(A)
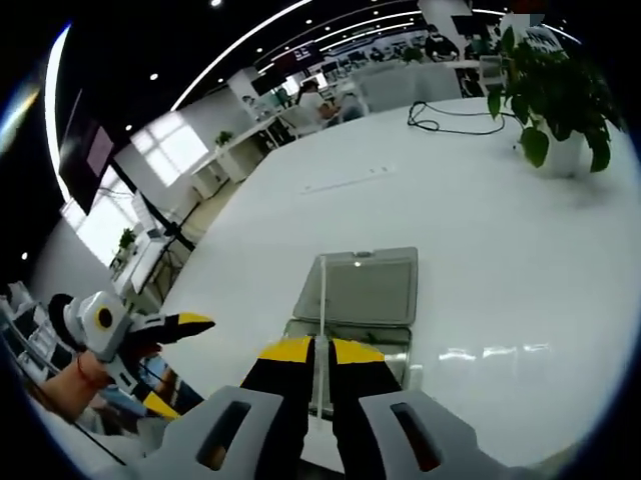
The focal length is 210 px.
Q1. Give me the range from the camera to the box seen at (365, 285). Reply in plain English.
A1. 279 millimeters.

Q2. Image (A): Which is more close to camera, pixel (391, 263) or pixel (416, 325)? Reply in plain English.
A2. Pixel (416, 325) is closest.

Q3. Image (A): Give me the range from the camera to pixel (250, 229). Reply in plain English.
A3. Somewhere near 599 millimeters.

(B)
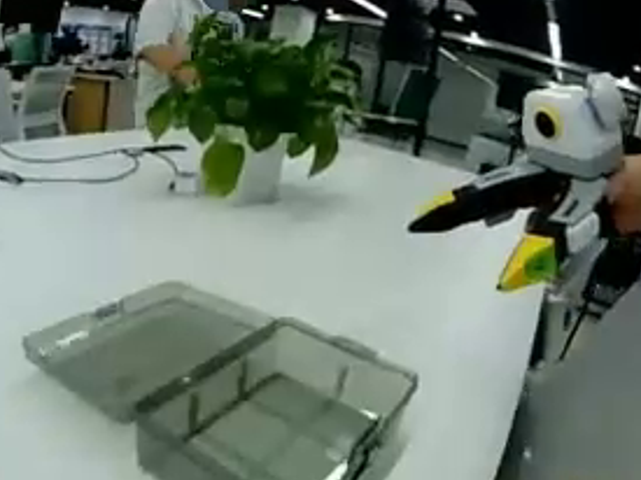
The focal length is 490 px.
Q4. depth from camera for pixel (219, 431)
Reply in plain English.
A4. 296 millimeters or so.

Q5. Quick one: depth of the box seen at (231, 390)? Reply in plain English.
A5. 324 millimeters or so.

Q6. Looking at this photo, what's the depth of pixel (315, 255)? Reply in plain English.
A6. It's 651 millimeters away.

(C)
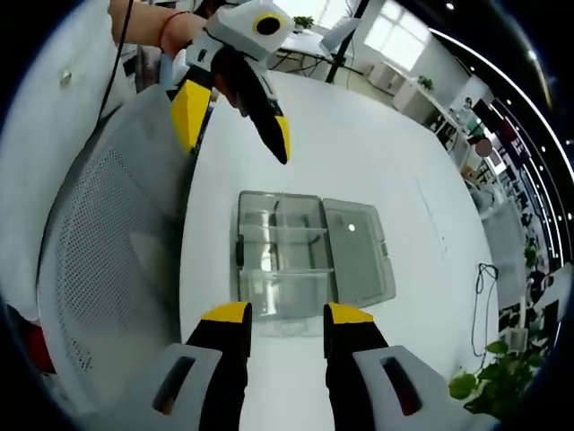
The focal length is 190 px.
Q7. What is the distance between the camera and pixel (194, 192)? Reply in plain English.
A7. 270 millimeters, roughly.

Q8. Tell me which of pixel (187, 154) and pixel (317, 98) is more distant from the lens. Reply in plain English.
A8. Pixel (317, 98) lies farther out.

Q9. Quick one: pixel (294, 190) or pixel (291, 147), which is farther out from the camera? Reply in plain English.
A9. It would be pixel (291, 147).

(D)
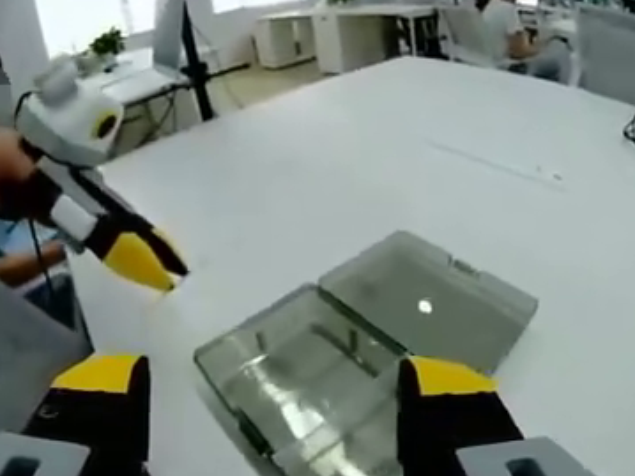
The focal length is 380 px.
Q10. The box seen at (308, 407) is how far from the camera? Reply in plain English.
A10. Estimated at 263 millimeters.

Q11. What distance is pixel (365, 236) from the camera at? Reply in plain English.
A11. 426 millimeters or so.

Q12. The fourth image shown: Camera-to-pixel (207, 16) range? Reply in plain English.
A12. The camera is 4314 millimeters from pixel (207, 16).

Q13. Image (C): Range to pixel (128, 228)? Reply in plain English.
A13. Somewhere near 170 millimeters.

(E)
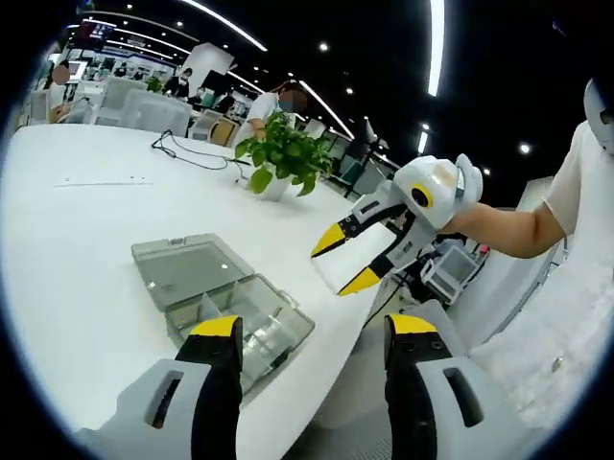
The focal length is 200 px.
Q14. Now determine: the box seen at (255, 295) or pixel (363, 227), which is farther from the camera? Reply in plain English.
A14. The box seen at (255, 295) is the farther one.

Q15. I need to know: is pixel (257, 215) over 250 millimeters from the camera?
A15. yes

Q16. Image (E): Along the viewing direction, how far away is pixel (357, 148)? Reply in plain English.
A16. That's 2009 millimeters.

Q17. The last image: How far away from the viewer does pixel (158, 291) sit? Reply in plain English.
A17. 175 millimeters or so.

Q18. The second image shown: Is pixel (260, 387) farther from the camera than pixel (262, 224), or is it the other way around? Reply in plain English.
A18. Pixel (262, 224) is deeper.

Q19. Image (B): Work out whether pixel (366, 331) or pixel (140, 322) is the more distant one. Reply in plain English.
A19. pixel (366, 331)

